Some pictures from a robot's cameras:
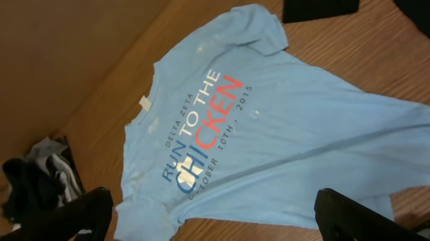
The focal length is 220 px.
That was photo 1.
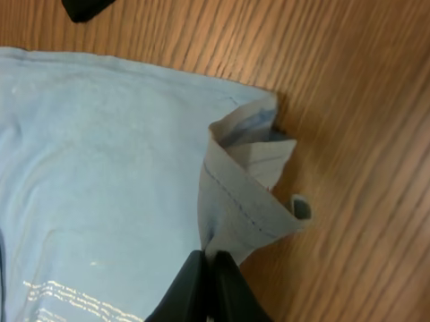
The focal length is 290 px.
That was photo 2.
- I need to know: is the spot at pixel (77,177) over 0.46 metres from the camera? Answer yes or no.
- no
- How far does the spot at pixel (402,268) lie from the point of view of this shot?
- 0.21 metres
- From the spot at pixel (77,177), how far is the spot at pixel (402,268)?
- 0.27 metres
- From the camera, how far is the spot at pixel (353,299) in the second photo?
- 0.22 metres
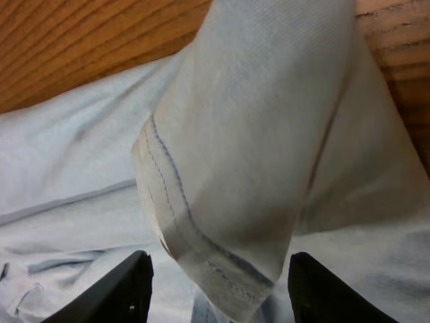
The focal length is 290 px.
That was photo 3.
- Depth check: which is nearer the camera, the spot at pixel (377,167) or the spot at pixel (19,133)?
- the spot at pixel (377,167)
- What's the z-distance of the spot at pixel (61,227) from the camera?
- 0.21 metres
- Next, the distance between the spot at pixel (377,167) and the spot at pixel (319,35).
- 0.06 metres
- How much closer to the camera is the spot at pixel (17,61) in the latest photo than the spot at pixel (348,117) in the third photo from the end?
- 0.20 metres
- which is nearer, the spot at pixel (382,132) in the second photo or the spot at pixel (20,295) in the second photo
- the spot at pixel (382,132) in the second photo
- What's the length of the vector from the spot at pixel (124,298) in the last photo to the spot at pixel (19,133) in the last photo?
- 0.19 metres
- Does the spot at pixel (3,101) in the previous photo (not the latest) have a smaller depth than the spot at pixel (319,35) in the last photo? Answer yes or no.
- no
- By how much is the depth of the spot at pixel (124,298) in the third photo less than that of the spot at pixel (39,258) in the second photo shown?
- 0.23 metres
